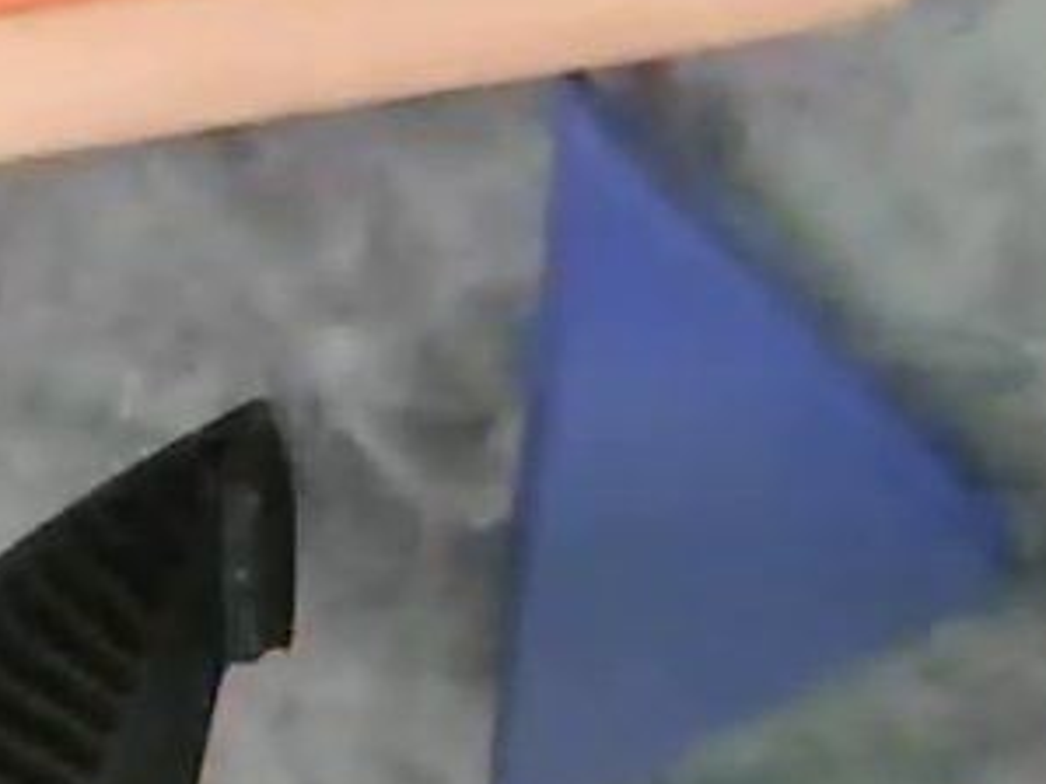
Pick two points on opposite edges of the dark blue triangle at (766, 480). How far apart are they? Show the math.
True size ≈ 3.3 cm
Edge pixels: (524, 456), (994, 503)
Size in pixels = √((994 - 524)² + (503 - 456)²) = 472 px
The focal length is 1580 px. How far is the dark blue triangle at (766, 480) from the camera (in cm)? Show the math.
Depth = focal length × true size / size in pixels = 1580 × 3.3 / 472 = 11.0 cm
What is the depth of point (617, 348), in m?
0.112
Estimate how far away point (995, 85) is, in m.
0.103
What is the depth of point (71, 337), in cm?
12.2
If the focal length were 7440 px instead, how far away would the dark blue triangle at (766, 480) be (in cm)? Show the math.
Depth = focal length × true size / size in pixels = 7440 × 3.3 / 472 = 52.0 cm
